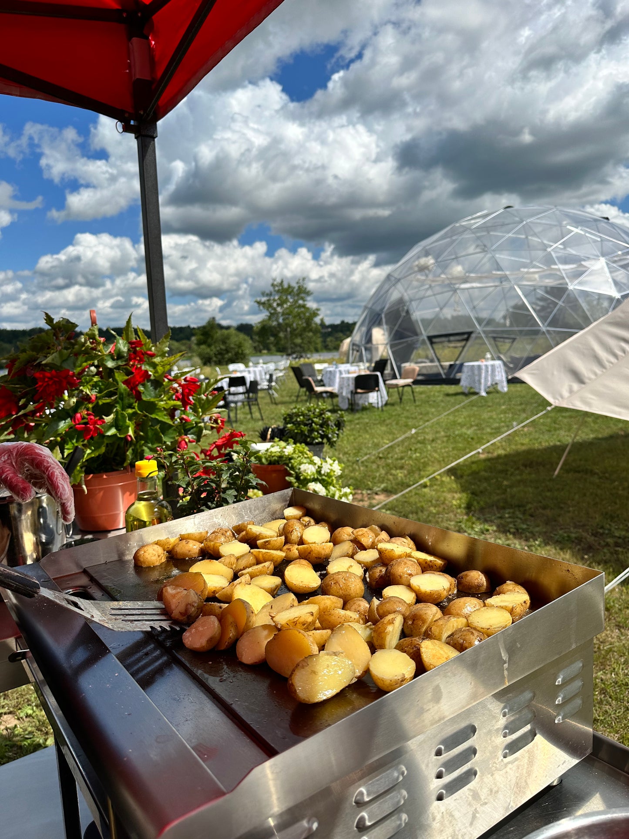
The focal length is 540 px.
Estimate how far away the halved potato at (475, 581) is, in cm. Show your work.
Edges: (457, 582), (490, 582)
Real size: about 6.1 cm
Size in the image = 490 - 457 = 33 px
Depth = focal length * real size / size in the image = 540 * 6.1 / 33 = 99.8 cm
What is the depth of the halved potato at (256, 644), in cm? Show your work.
Edges: (273, 625), (239, 660)
Real size: about 7.5 cm
Size in the image = sqrt((273 - 239)^2 + (660 - 625)^2) = 49 px
Depth = focal length * real size / size in the image = 540 * 7.5 / 49 = 82.7 cm
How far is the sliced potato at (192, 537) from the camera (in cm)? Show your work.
Edges: (179, 538), (208, 534)
Real size: about 7.0 cm
Size in the image = sqrt((208 - 179)^2 + (538 - 534)^2) = 29 px
Depth = focal length * real size / size in the image = 540 * 7.0 / 29 = 130.3 cm
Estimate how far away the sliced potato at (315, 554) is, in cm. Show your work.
Edges: (298, 553), (333, 549)
Real size: about 7.7 cm
Size in the image = sqrt((333 - 298)^2 + (553 - 549)^2) = 35 px
Depth = focal length * real size / size in the image = 540 * 7.7 / 35 = 118.8 cm
